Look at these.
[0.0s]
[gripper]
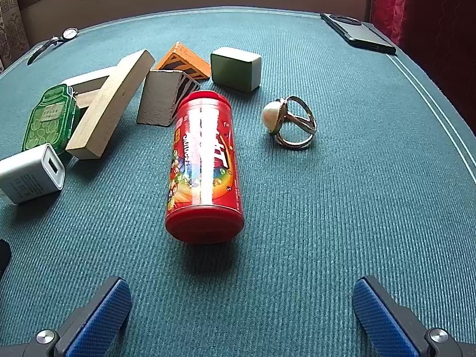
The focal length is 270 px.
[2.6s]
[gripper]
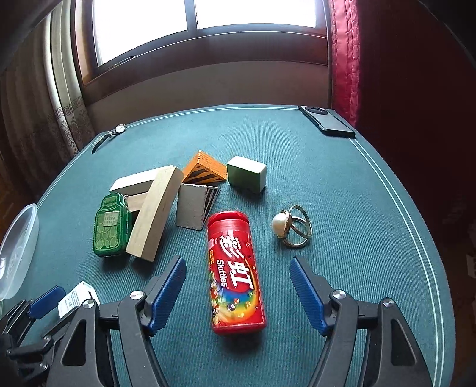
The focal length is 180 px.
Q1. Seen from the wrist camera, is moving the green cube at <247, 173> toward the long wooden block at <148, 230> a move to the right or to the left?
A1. left

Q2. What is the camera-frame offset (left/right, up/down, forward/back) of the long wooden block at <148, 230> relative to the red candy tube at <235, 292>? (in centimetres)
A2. 7.5 to the left, 3.2 up, 3.7 forward

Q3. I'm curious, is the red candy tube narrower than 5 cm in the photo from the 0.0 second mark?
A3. yes

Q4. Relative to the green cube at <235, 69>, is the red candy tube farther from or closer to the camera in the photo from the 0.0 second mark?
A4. closer

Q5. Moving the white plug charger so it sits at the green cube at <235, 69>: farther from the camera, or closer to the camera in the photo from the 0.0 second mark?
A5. farther

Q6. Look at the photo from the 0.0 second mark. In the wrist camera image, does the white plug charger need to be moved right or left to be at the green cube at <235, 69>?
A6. right

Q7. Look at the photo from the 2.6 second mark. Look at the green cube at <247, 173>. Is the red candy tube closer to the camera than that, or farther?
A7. closer

